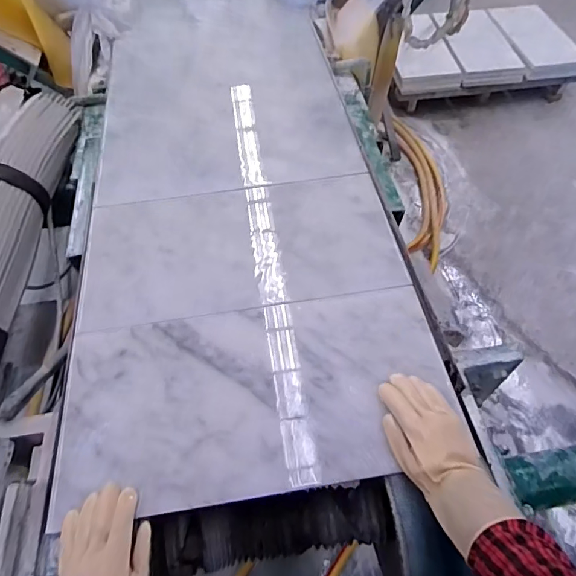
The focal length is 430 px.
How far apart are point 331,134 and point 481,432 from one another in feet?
2.42

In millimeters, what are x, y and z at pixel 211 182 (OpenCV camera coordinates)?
(-171, -235, 959)

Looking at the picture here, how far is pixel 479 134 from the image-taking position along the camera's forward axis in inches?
87.85

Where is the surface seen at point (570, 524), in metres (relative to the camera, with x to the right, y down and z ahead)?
(0.796, 0.667, 1.221)

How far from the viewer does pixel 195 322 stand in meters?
0.76

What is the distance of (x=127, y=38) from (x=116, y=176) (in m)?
0.65

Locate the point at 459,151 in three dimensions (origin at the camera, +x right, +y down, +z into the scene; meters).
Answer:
(0.860, -0.685, 2.166)

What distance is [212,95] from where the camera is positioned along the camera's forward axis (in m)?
1.16

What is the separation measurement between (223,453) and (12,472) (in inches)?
12.80

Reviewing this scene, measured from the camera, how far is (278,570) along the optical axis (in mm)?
1135

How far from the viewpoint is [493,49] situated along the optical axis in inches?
89.33

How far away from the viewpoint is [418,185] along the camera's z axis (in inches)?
79.63

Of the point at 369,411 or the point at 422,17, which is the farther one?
the point at 422,17

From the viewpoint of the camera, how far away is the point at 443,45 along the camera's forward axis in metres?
2.27

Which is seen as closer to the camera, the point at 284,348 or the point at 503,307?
the point at 284,348

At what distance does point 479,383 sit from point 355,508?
1.036 feet

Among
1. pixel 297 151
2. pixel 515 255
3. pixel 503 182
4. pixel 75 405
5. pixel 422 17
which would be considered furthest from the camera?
pixel 422 17

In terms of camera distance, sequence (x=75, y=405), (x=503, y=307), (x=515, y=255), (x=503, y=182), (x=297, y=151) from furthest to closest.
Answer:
(x=503, y=182) > (x=515, y=255) > (x=503, y=307) > (x=297, y=151) > (x=75, y=405)

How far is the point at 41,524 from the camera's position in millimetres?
601

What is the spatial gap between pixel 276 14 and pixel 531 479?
1457 mm

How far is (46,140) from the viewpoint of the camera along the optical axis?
1.11m

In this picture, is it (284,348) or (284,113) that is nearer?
(284,348)

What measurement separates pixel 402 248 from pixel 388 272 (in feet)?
0.22
